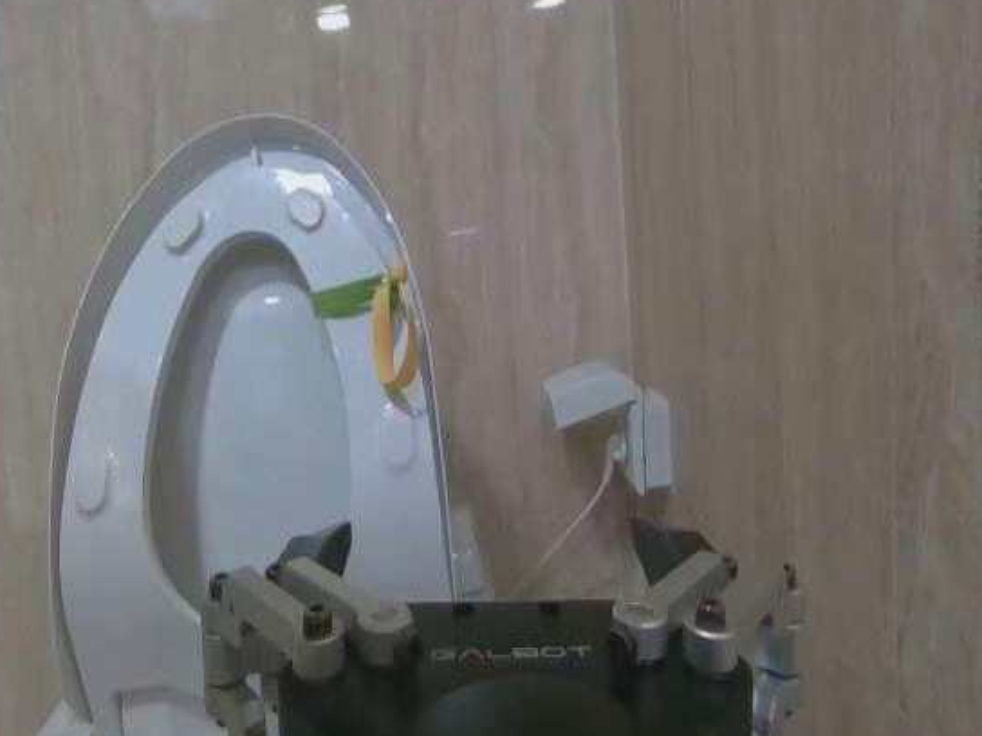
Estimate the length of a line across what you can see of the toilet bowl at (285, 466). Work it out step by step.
Physical size ≈ 37.6 cm
Edge pixels: (55, 438), (442, 486)
Size in pixels = √((442 − 55)² + (486 − 438)²) = 390 px
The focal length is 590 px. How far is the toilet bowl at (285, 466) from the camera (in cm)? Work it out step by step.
Depth = focal length × physical size ÷ size in pixels = 590 × 37.6 ÷ 390 = 56.9 cm
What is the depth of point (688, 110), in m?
0.678
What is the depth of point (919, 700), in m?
0.394
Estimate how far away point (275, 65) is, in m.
0.883
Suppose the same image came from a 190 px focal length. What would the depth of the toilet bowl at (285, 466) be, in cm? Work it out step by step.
Depth = focal length × physical size ÷ size in pixels = 190 × 37.6 ÷ 390 = 18.3 cm
